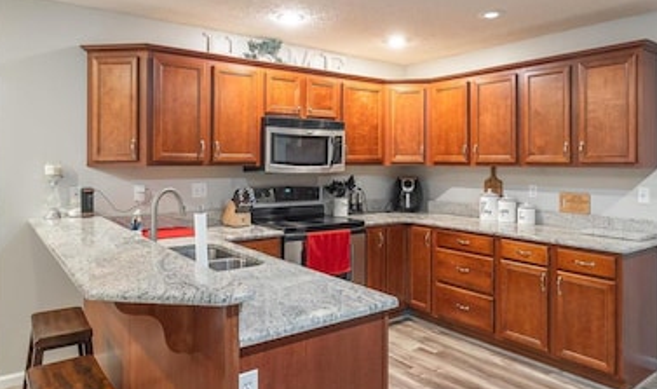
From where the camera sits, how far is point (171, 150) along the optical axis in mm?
3491

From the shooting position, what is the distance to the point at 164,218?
3.82m

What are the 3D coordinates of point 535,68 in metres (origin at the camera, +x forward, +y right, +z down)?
(3.74, 1.63, -0.99)

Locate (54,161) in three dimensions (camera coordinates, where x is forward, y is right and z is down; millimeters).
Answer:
(3341, -1865, -229)

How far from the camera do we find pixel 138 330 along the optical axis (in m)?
2.11

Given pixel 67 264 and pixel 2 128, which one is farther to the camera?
pixel 2 128

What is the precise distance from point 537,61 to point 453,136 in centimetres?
98

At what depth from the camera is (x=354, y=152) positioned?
14.9 ft

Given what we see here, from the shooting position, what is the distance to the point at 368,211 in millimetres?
5044

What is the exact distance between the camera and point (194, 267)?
1629mm

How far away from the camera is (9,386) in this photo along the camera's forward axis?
3203 mm

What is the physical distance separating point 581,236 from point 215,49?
319 centimetres

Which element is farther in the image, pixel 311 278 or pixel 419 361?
pixel 419 361

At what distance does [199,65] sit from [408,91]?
2074 mm

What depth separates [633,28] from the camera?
346 cm

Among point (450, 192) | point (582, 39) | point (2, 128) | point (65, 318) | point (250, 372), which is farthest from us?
point (450, 192)

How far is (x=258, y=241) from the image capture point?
3.56m

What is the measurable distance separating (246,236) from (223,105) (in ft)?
3.43

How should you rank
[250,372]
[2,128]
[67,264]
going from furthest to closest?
[2,128] > [67,264] > [250,372]

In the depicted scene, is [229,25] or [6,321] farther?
[229,25]

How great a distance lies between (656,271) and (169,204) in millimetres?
3640

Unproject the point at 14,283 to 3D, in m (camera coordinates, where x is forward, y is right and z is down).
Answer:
(3.25, -2.07, 0.58)

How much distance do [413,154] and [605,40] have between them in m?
1.86
